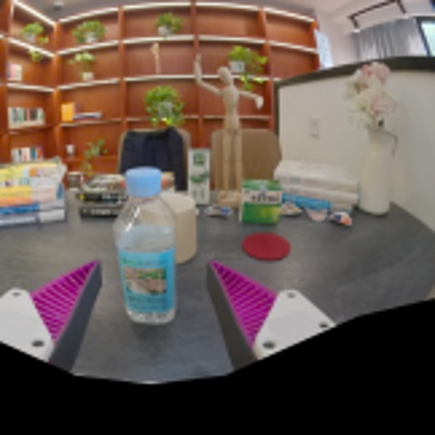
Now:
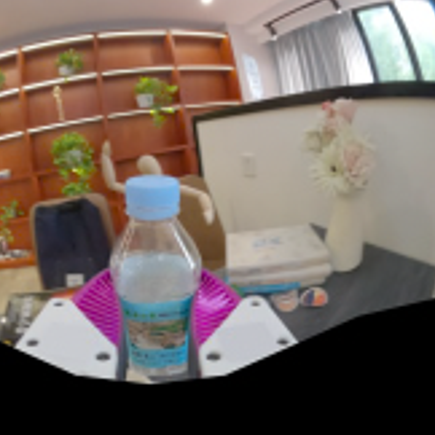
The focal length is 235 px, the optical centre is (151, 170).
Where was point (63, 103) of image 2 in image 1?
[160, 59]
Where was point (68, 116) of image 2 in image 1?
[164, 71]
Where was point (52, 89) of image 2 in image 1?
[151, 46]
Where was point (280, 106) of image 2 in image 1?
[342, 73]
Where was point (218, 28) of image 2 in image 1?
[307, 12]
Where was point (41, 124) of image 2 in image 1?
[138, 75]
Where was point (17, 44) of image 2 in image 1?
[117, 3]
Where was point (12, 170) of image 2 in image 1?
[103, 112]
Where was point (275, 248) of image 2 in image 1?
[315, 170]
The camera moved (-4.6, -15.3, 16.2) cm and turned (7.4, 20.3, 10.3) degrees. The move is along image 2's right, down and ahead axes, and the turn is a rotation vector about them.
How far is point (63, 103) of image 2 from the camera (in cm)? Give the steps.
Match in image 1: (160, 59)
Lens distortion: too large to triangulate
Depth ≈ 220.7 cm
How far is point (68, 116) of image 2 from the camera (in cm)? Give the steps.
Match in image 1: (164, 71)
Lens distortion: too large to triangulate
Depth ≈ 223.2 cm
